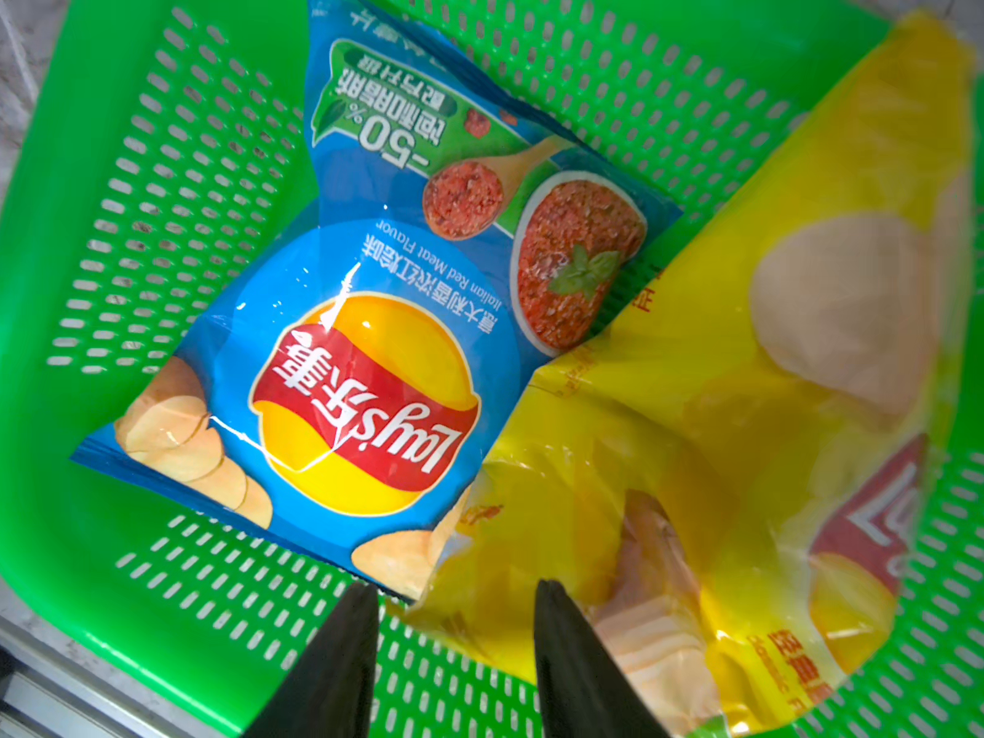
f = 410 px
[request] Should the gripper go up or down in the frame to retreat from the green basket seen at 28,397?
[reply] Down.
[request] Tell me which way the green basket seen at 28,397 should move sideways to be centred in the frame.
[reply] Right.
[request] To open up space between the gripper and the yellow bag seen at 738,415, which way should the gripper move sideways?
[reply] Left.
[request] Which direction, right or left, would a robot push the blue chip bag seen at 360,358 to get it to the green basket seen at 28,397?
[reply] Left.
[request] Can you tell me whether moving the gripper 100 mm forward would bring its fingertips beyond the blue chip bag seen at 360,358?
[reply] Yes.
